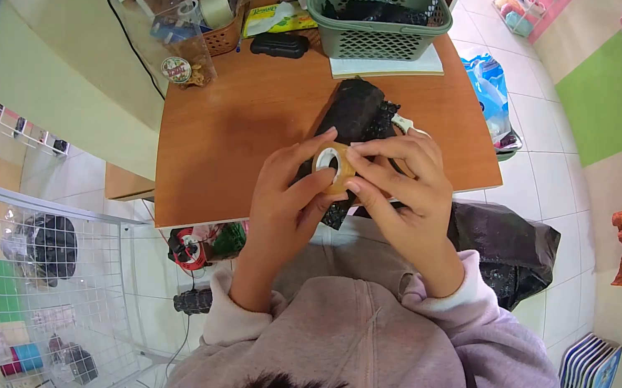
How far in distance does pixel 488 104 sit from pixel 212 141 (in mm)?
527

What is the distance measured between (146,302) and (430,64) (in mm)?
1468

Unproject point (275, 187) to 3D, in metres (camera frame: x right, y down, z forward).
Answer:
(-0.033, -0.006, 0.236)

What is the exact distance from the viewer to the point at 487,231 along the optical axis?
812 millimetres

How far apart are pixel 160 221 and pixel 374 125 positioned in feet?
1.253

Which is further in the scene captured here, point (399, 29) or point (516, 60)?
point (516, 60)

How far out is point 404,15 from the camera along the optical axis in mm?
354

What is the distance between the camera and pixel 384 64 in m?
0.401

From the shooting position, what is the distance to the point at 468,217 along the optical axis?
2.764 ft

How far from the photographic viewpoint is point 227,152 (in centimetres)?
39.5

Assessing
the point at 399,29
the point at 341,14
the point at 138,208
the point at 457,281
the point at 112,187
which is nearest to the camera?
the point at 457,281

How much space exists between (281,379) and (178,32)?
0.529 meters

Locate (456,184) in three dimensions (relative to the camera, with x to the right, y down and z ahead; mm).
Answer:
(222, -16, 346)

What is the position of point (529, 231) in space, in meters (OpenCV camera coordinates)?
(0.914, 0.153, 0.781)

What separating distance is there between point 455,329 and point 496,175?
0.852ft

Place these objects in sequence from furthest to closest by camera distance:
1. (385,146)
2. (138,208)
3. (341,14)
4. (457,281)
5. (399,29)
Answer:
(138,208) → (341,14) → (399,29) → (457,281) → (385,146)

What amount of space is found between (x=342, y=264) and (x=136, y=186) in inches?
27.17

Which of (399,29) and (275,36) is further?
(275,36)

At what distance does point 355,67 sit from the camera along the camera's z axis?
15.99 inches

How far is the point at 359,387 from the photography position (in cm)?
18.5

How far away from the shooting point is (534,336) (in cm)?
16.9

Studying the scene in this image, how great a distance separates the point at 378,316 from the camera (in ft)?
0.878
